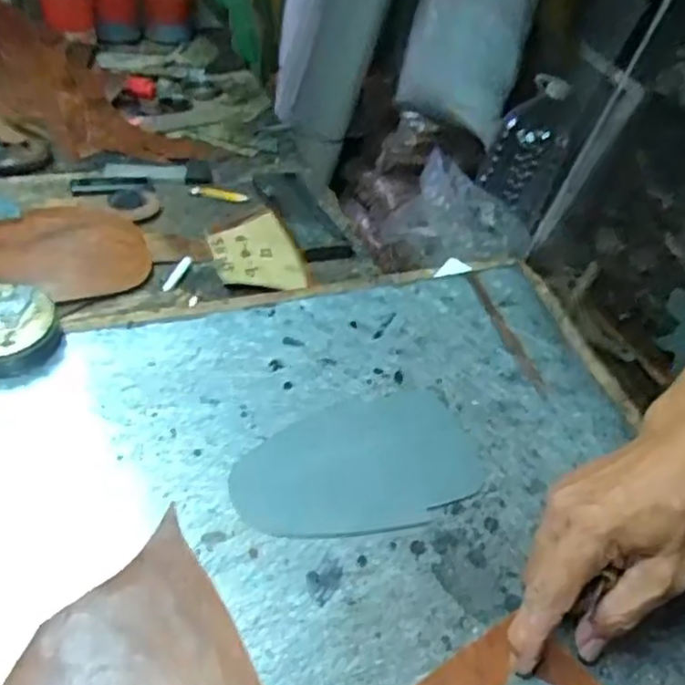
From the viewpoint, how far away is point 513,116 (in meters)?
1.805

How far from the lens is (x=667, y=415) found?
396mm

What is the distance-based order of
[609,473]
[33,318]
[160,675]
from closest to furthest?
[160,675]
[609,473]
[33,318]

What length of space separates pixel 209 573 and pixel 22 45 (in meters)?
0.763

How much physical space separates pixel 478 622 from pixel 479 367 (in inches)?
7.84

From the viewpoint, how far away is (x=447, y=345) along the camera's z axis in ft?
1.787

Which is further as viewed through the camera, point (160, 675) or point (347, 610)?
point (347, 610)

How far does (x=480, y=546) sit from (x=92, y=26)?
0.896m

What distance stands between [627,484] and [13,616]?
0.331 m

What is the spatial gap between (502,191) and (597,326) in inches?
16.65

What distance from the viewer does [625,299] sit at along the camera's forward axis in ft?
5.988

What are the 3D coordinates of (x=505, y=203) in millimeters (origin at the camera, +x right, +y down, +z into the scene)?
(412, -350, 1797)

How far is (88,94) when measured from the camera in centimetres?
84.6

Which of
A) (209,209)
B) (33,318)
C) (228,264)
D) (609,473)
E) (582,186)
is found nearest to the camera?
(609,473)

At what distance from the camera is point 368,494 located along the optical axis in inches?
17.51

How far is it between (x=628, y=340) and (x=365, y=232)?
816mm

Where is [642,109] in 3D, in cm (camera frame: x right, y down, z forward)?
(69.1, -53.7, 166.0)

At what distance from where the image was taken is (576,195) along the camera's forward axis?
5.992ft

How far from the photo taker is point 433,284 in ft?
1.942

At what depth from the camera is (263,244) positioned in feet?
2.112

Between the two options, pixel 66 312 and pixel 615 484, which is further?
pixel 66 312

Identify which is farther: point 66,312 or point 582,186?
point 582,186

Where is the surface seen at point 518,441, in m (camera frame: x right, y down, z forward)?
(0.122, 0.069, 0.488)
